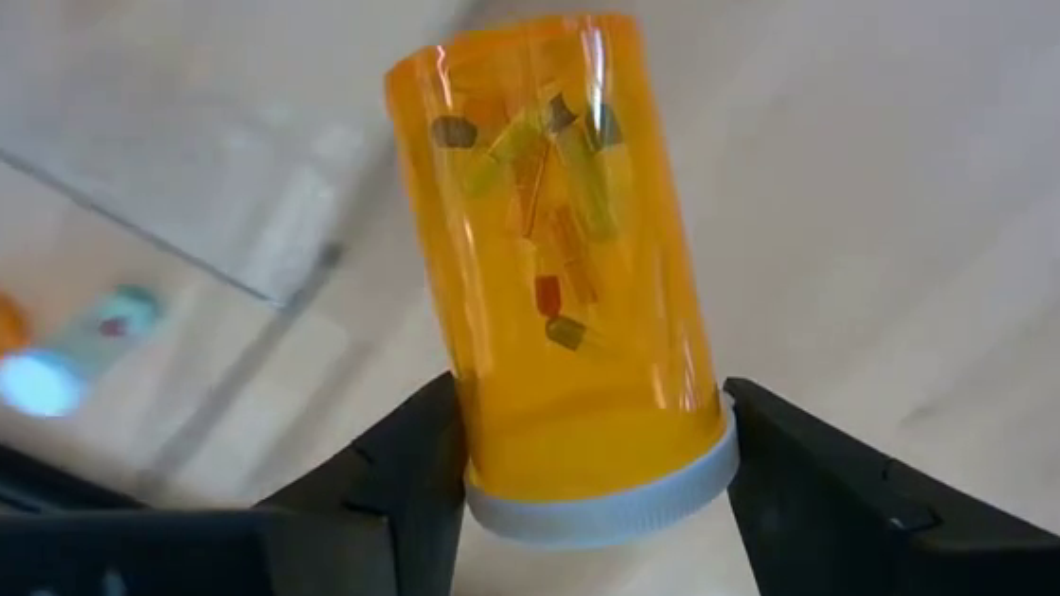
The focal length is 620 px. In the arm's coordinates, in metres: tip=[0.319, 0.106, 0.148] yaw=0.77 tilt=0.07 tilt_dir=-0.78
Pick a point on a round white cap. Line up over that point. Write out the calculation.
Round white cap: at (602, 521)
Spot straight below the gripper: (607, 407)
Offset right in the picture ≈ -0.004 m
Offset up in the picture ≈ 0.002 m
Picture right, in the arm's axes = (cos(yaw), sin(yaw)) = (cos(0.77), sin(0.77)) = (0.718, 0.696)
Picture up, in the arm's axes = (-sin(yaw), cos(yaw)) = (-0.696, 0.718)
Move = offset right × picture right + offset up × picture up = -0.004 × (0.718, 0.696) + 0.002 × (-0.696, 0.718) = (-0.004, -0.001) m
New position = tip + move = (0.319, 0.106) + (-0.004, -0.001) = (0.315, 0.105) m
Distance to move = √((-0.004)² + (-0.001)²) = 0.004 m
Lined up before moving (within 0.02 m)? 0.004 < 0.02, so yes
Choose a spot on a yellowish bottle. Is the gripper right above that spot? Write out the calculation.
Yellowish bottle: at (521, 108)
Spot straight below the gripper: (607, 407)
Offset right in the picture ≈ -0.014 m
Offset up in the picture ≈ 0.051 m
Picture right, in the arm's axes = (cos(yaw), sin(yaw)) = (cos(0.77), sin(0.77)) = (0.718, 0.696)
Picture up, in the arm's axes = (-sin(yaw), cos(yaw)) = (-0.696, 0.718)
Move = offset right × picture right + offset up × picture up = -0.014 × (0.718, 0.696) + 0.051 × (-0.696, 0.718) = (-0.046, 0.027) m
New position = tip + move = (0.319, 0.106) + (-0.046, 0.027) = (0.273, 0.133) m
Distance to move = √((-0.046)² + 0.027²) = 0.053 m
Lined up (within 0.02 m)? 0.053 ≥ 0.02, so no
